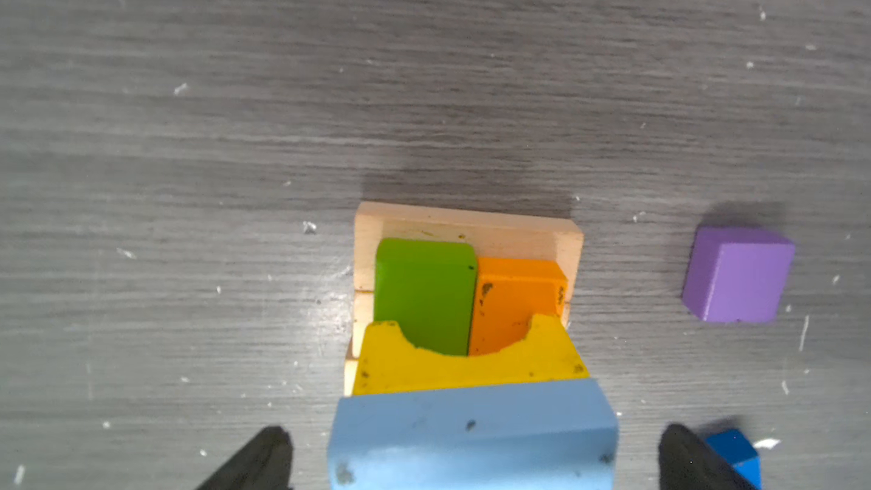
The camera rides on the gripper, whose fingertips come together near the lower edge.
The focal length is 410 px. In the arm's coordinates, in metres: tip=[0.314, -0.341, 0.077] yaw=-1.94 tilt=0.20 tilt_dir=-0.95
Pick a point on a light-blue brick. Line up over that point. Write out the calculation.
Light-blue brick: pixel (484, 464)
Going straight down, the gripper lands at: (463, 454)
Offset right in the image ≈ 0.003 m
Offset up in the image ≈ 0.008 m (as if seen from straight overhead; perspective puts the point's pixel below the landing spot)
Image right, in the arm's axes = (cos(yaw), sin(yaw)) = (cos(-1.94), sin(-1.94)) = (-0.361, -0.933)
Image up, in the arm's axes = (-sin(yaw), cos(yaw)) = (0.933, -0.361)
Move = offset right × image right + offset up × image up = 0.003 × (-0.361, -0.933) + 0.008 × (0.933, -0.361) = (0.006, -0.006) m
New position = tip + move = (0.314, -0.341) + (0.006, -0.006) = (0.320, -0.347) m
Length of the move = √(0.006² + (-0.006)²) = 0.008 m
Lined up before the move (within 0.02 m)? 0.008 < 0.02, so yes
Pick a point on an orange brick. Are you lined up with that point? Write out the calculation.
Orange brick: pixel (521, 289)
Going straight down, the gripper lands at: (463, 454)
Offset right in the image ≈ 0.022 m
Offset up in the image ≈ 0.021 m
Image right, in the arm's axes = (cos(yaw), sin(yaw)) = (cos(-1.94), sin(-1.94)) = (-0.361, -0.933)
Image up, in the arm's axes = (-sin(yaw), cos(yaw)) = (0.933, -0.361)
Move = offset right × image right + offset up × image up = 0.022 × (-0.361, -0.933) + 0.021 × (0.933, -0.361) = (0.012, -0.028) m
New position = tip + move = (0.314, -0.341) + (0.012, -0.028) = (0.326, -0.369) m
Length of the move = √(0.012² + (-0.028)²) = 0.030 m
Lined up (within 0.02 m)? 0.030 ≥ 0.02, so no
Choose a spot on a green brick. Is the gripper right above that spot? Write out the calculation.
Green brick: pixel (424, 273)
Going straight down, the gripper lands at: (463, 454)
Offset right in the image ≈ -0.007 m
Offset up in the image ≈ 0.027 m
Image right, in the arm's axes = (cos(yaw), sin(yaw)) = (cos(-1.94), sin(-1.94)) = (-0.361, -0.933)
Image up, in the arm's axes = (-sin(yaw), cos(yaw)) = (0.933, -0.361)
Move = offset right × image right + offset up × image up = -0.007 × (-0.361, -0.933) + 0.027 × (0.933, -0.361) = (0.028, -0.003) m
New position = tip + move = (0.314, -0.341) + (0.028, -0.003) = (0.342, -0.344) m
Length of the move = √(0.028² + (-0.003)²) = 0.028 m
Lined up (within 0.02 m)? 0.028 ≥ 0.02, so no
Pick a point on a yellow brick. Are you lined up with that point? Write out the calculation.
Yellow brick: pixel (395, 367)
Going straight down, the gripper lands at: (463, 454)
Offset right in the image ≈ -0.015 m
Offset up in the image ≈ 0.014 m
Image right, in the arm's axes = (cos(yaw), sin(yaw)) = (cos(-1.94), sin(-1.94)) = (-0.361, -0.933)
Image up, in the arm's axes = (-sin(yaw), cos(yaw)) = (0.933, -0.361)
Move = offset right × image right + offset up × image up = -0.015 × (-0.361, -0.933) + 0.014 × (0.933, -0.361) = (0.018, 0.009) m
New position = tip + move = (0.314, -0.341) + (0.018, 0.009) = (0.332, -0.332) m
Length of the move = √(0.018² + 0.009²) = 0.02012 m
Lined up (within 0.02 m)? 0.02012 ≥ 0.02, so no
